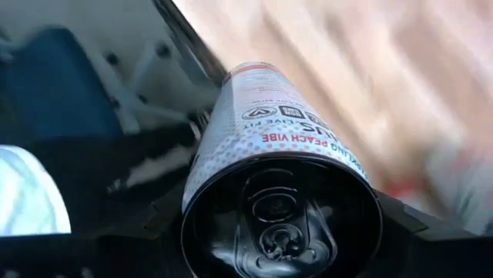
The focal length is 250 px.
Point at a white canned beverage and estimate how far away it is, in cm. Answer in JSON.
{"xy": [269, 132], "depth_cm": 7.3}
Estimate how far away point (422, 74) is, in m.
0.280
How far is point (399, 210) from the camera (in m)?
0.069
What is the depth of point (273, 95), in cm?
10.3
